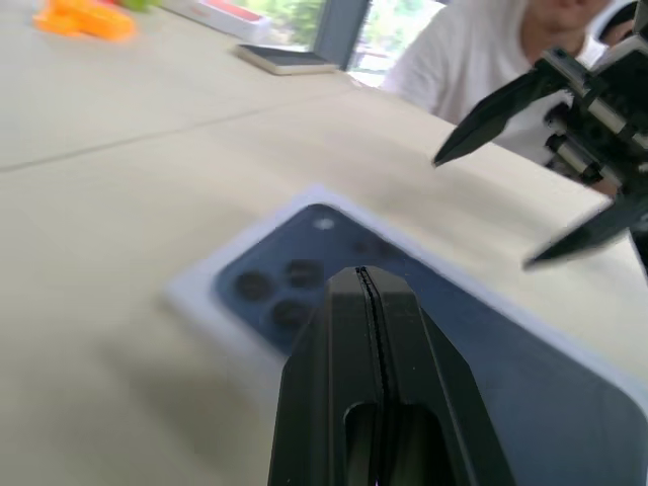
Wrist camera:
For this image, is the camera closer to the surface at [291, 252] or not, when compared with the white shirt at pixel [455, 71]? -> Yes.
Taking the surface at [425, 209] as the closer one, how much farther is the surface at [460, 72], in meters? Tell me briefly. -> The surface at [460, 72] is farther from the camera than the surface at [425, 209] by 0.526 m.
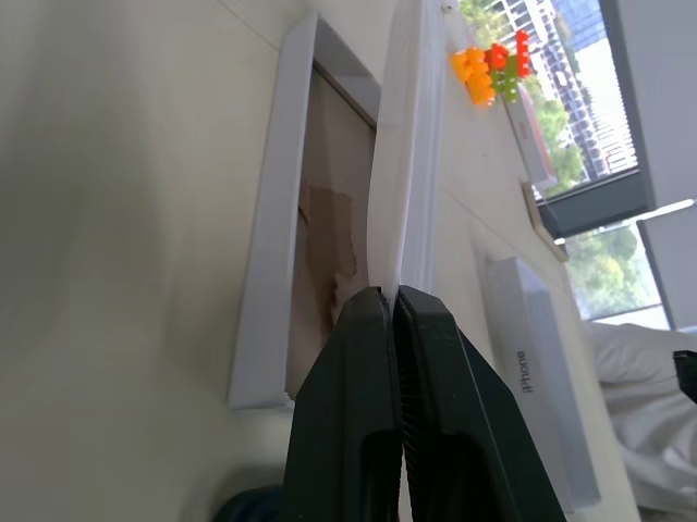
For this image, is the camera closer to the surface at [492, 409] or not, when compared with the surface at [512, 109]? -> Yes.
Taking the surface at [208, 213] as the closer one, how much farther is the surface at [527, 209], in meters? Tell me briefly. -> The surface at [527, 209] is farther from the camera than the surface at [208, 213] by 0.431 m.
